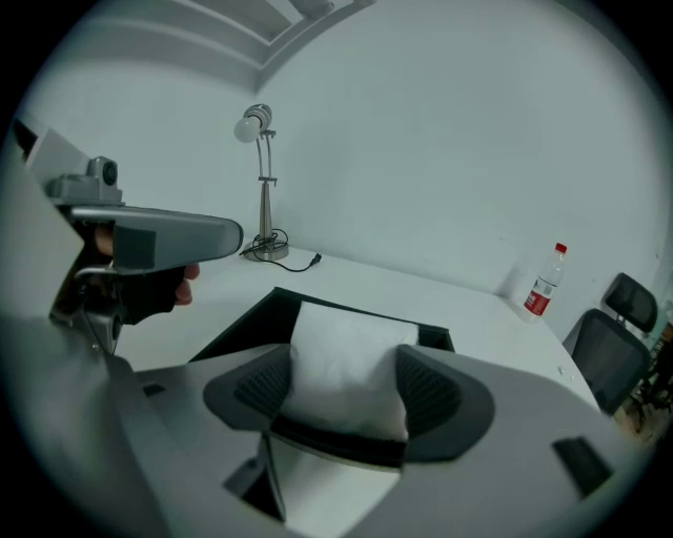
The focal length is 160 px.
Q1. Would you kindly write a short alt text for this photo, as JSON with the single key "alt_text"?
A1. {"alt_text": "Fisheye view of a gripper holding a soft white item above a black container, with a lamp and a bottle nearby"}

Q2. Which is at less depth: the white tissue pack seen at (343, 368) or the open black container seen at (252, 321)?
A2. The white tissue pack.

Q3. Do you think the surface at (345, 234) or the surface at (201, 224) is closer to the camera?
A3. The surface at (201, 224).

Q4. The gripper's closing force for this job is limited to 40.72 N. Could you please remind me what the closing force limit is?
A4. 40.72 N

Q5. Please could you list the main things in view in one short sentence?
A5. There is a desk lamp with a cord, a bottle with a red cap, a black container, a white item between gripper fingers, another gripper held by a hand, and an office chair.

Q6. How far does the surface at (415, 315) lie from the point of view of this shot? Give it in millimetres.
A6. 301 millimeters.

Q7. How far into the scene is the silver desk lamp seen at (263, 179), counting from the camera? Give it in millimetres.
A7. 411 millimeters.

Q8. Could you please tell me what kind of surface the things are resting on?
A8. A white tabletop

